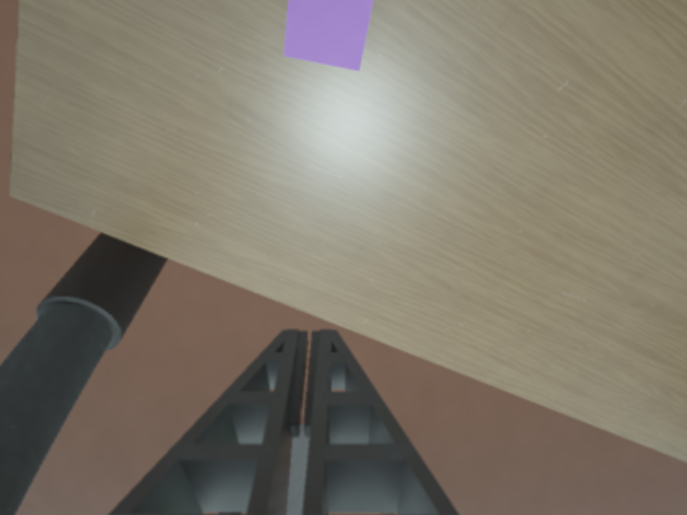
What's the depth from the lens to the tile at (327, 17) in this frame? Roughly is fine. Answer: 28 cm
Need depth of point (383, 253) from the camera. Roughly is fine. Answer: 41 cm
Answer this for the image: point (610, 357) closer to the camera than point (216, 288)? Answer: yes
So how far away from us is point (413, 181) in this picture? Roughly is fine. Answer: 36 cm
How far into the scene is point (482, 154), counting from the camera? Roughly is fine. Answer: 35 cm
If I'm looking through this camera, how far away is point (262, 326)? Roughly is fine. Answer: 170 cm
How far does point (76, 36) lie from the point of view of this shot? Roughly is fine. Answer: 30 cm
